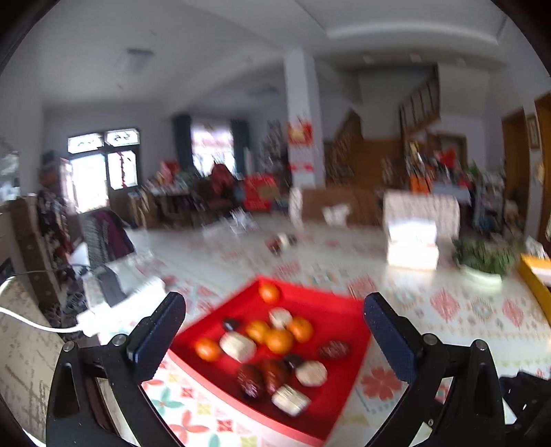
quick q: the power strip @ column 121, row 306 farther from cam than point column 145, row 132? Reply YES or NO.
NO
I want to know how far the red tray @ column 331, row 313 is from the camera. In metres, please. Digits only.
0.33
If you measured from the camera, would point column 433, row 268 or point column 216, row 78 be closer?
point column 433, row 268
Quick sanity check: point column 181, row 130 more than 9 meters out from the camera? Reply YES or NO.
NO
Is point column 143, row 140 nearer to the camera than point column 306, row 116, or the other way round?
point column 306, row 116
